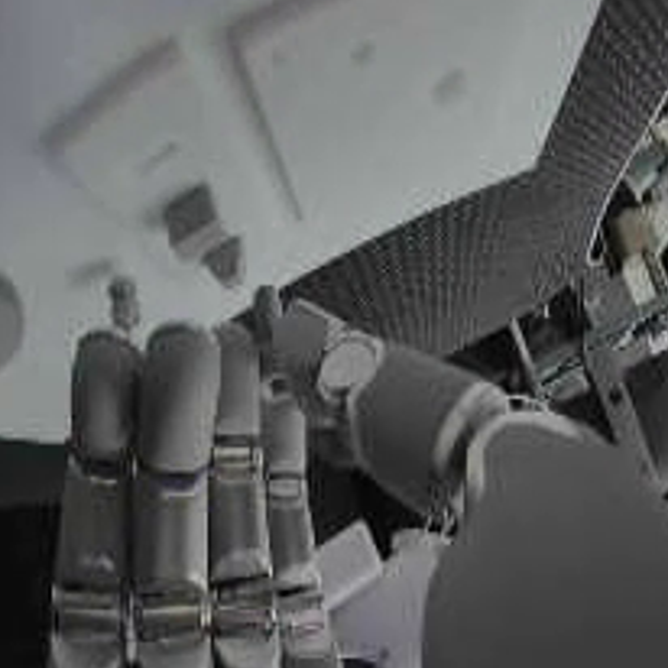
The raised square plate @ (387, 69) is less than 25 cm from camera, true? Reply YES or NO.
YES
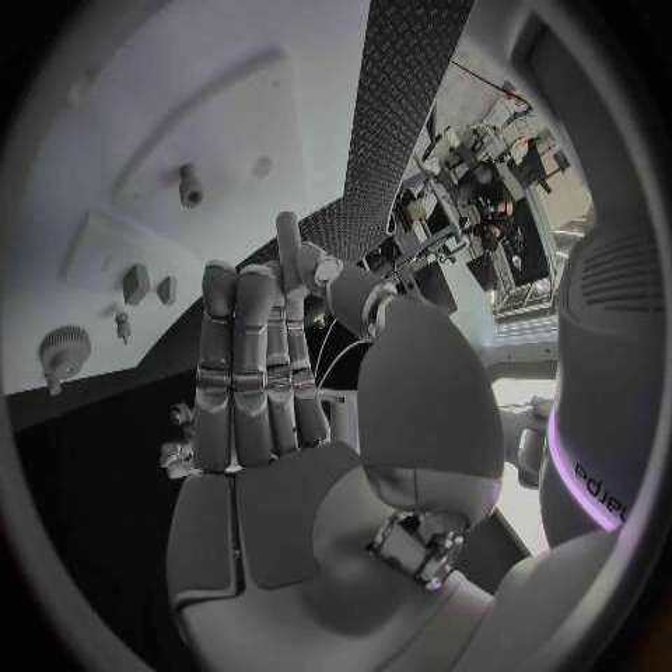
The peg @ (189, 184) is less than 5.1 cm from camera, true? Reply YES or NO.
NO
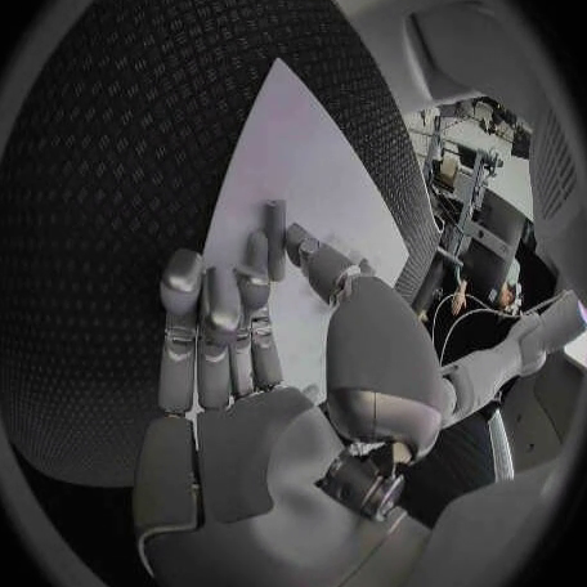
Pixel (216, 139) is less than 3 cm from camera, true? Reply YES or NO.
NO
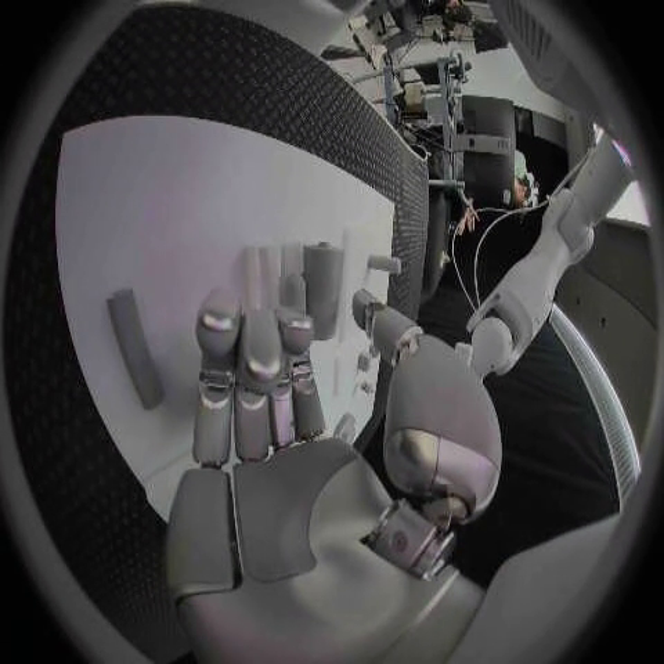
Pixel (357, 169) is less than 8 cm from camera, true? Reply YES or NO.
NO
